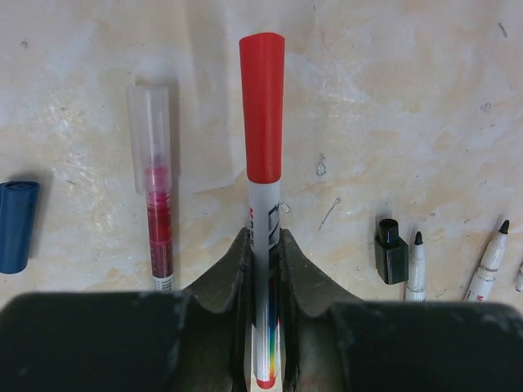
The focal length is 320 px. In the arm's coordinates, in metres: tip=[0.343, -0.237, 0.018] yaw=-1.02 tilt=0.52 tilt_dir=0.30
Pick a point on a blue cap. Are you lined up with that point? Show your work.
Blue cap: at (19, 195)
Going straight down, the gripper lands at: (266, 232)
Offset right in the image ≈ -0.097 m
Offset up in the image ≈ 0.030 m
Image right, in the arm's axes = (cos(yaw), sin(yaw)) = (cos(-1.02), sin(-1.02)) = (0.523, -0.852)
Image up, in the arm's axes = (-sin(yaw), cos(yaw)) = (0.852, 0.523)
Move = offset right * image right + offset up * image up = -0.097 * (0.523, -0.852) + 0.030 * (0.852, 0.523) = (-0.025, 0.098) m
New position = tip + move = (0.343, -0.237) + (-0.025, 0.098) = (0.318, -0.139) m
Length of the move = sqrt((-0.025)^2 + 0.098^2) = 0.101 m
Lined up (within 0.02 m)? 0.101 >= 0.02, so no
